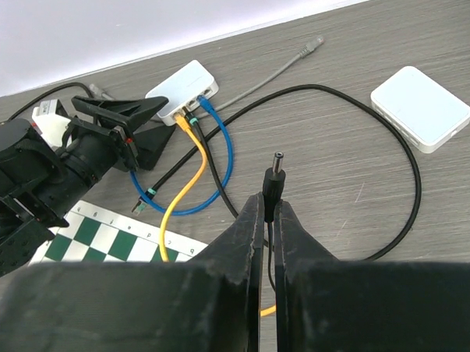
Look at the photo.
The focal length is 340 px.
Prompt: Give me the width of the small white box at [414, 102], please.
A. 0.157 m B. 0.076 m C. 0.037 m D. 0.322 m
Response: B

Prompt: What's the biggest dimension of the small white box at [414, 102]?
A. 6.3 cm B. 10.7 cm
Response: B

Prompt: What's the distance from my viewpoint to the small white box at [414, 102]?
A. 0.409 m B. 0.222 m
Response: A

